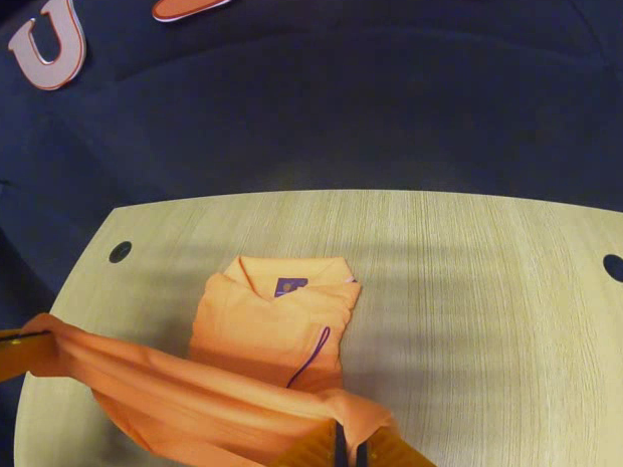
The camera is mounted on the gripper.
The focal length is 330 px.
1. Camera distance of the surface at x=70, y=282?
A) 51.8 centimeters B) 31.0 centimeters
A
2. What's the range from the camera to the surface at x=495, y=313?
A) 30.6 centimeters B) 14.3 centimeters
A
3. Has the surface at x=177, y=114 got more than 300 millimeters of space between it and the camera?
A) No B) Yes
B
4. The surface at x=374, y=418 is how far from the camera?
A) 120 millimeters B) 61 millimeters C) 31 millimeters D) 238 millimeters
A
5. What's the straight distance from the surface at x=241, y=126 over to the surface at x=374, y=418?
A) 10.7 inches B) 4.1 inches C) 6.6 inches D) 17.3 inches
D
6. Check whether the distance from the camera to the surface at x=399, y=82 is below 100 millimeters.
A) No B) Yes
A
